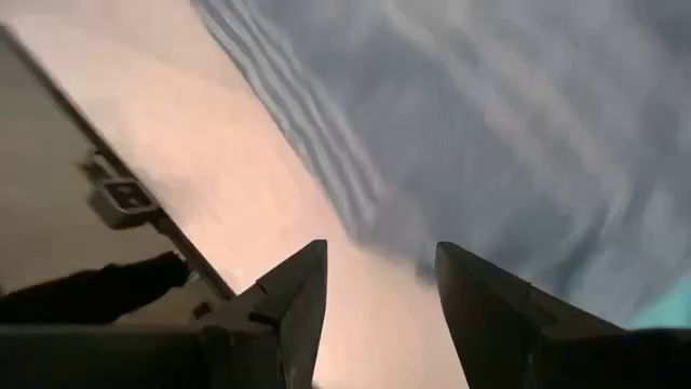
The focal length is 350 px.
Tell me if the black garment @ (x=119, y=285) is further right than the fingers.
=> No
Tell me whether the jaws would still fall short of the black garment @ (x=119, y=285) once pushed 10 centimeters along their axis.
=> Yes
